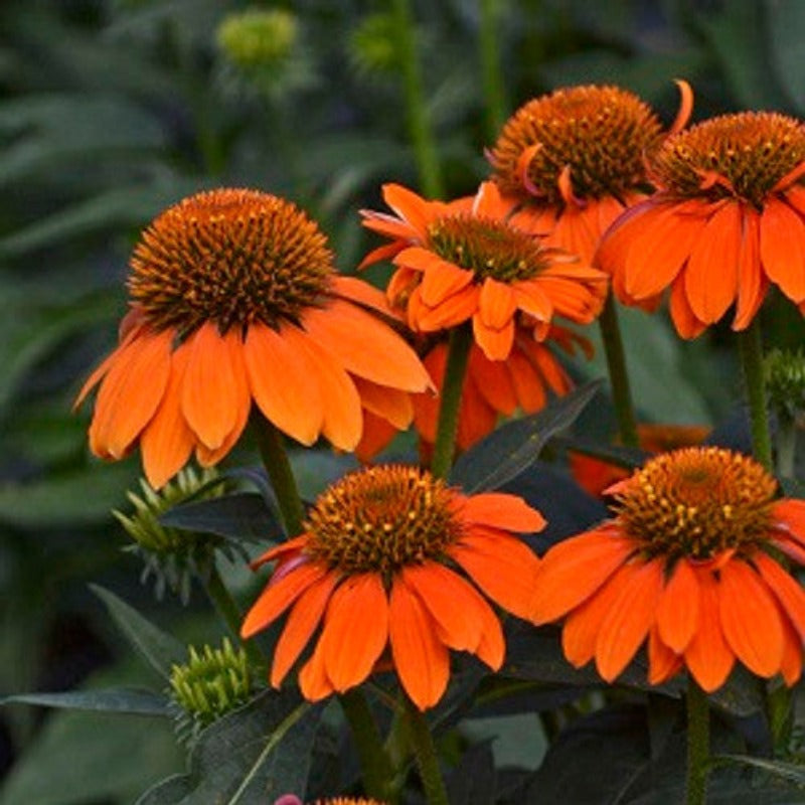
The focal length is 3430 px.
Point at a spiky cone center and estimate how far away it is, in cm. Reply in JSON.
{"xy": [229, 263], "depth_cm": 69.5}
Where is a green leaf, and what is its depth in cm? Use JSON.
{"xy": [518, 442], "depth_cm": 70.7}
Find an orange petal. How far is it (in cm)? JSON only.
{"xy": [168, 430], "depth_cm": 67.0}
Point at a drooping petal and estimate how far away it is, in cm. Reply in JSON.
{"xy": [417, 647], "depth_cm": 64.0}
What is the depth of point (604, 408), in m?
0.926
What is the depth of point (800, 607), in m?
0.628
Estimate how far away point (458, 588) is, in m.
0.649
